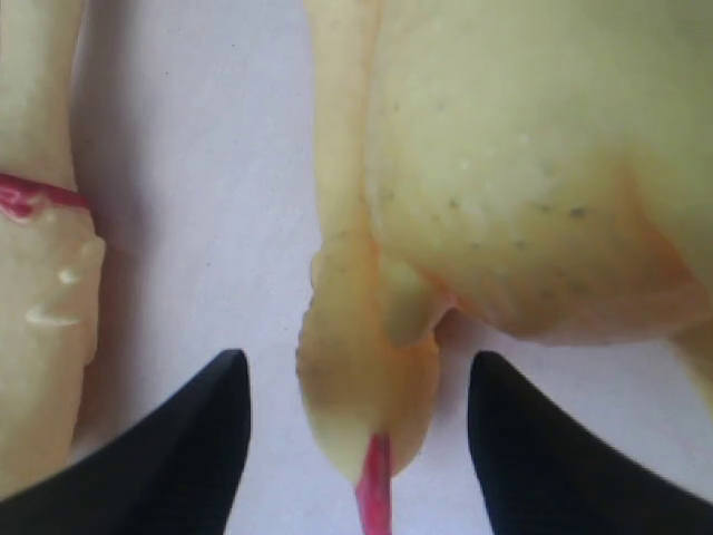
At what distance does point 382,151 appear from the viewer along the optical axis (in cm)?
10.3

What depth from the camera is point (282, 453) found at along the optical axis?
18.4 cm

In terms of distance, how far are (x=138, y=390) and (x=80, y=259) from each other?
5.5 centimetres

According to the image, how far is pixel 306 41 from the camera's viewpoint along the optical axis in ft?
0.626

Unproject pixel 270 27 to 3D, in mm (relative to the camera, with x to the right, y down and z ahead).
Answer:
(-30, -77, 197)

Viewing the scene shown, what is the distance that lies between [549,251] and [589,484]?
0.107ft

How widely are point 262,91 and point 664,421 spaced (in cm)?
16.1

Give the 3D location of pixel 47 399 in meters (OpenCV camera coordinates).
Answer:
(-0.099, 0.051, 0.178)

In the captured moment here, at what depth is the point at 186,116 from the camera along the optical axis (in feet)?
0.678

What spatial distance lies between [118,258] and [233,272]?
0.170 feet

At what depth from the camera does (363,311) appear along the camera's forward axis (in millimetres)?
121

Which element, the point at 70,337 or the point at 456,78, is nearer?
the point at 456,78

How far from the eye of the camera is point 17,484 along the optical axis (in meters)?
0.169

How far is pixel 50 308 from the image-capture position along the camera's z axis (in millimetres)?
178

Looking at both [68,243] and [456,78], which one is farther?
[68,243]

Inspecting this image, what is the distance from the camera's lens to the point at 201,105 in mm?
205

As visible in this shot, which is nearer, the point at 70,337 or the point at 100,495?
the point at 100,495

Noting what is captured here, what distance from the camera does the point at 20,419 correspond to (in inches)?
6.76

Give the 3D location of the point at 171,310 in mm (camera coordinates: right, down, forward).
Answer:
(-68, 25, 202)

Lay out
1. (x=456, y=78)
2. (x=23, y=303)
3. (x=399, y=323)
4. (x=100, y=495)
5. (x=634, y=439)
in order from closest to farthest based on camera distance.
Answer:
(x=100, y=495) → (x=456, y=78) → (x=399, y=323) → (x=634, y=439) → (x=23, y=303)

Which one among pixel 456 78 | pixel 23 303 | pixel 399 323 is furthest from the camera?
pixel 23 303

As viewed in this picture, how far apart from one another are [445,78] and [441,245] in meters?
0.028

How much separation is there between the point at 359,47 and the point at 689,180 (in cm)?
9.1
